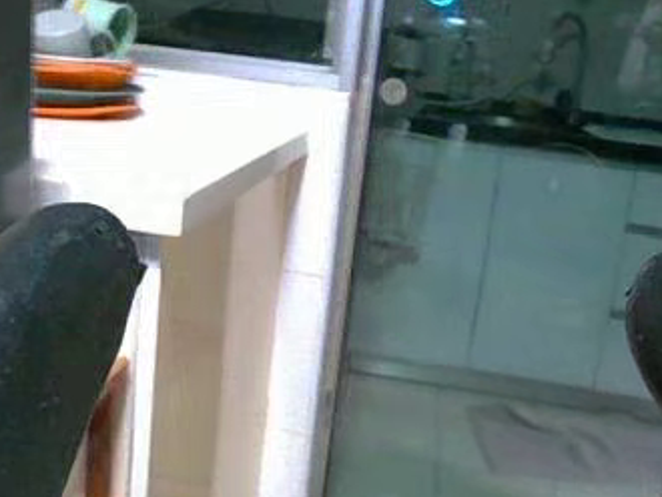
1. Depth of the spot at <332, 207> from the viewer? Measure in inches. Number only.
45.0
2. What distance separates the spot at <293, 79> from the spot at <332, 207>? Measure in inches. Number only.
7.4
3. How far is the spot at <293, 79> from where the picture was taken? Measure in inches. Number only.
43.7
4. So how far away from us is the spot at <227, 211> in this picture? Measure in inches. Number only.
34.1
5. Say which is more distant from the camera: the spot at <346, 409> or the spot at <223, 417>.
spot at <346, 409>
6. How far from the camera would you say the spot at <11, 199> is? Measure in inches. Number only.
19.8
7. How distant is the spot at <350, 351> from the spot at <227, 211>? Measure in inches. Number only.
20.5
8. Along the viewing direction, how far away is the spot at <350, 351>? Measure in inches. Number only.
52.1
